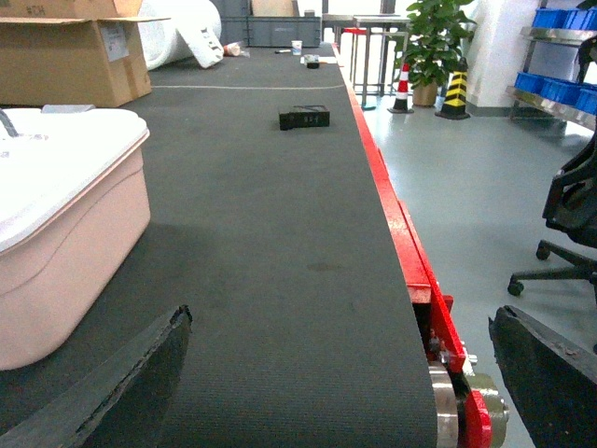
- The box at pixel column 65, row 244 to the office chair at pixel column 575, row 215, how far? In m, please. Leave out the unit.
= 1.605
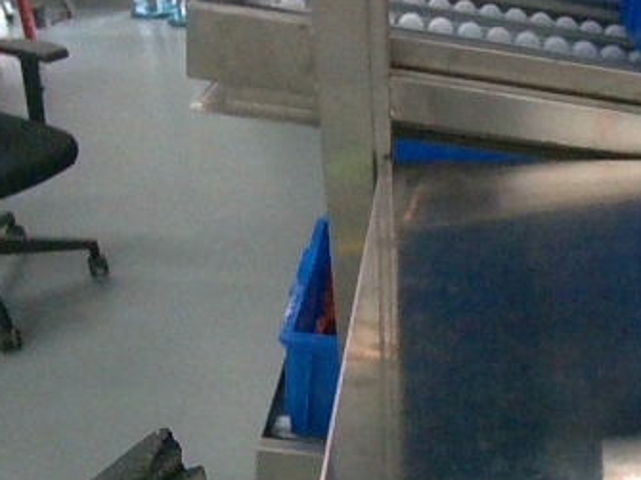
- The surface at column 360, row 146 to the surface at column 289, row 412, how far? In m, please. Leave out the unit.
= 0.454
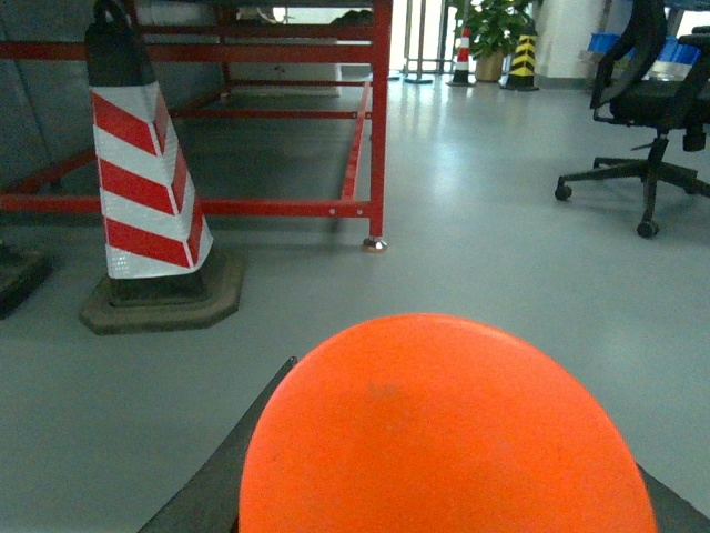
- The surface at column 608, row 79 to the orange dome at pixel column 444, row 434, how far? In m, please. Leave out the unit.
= 1.965
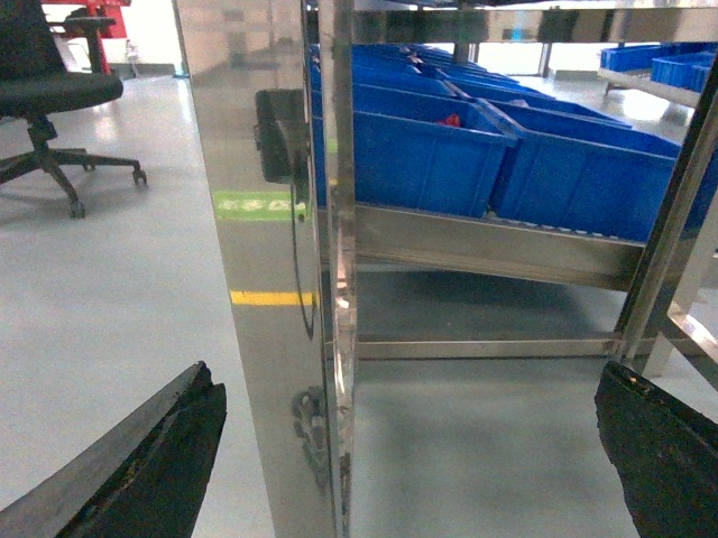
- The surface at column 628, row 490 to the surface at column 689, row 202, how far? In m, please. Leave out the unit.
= 0.804
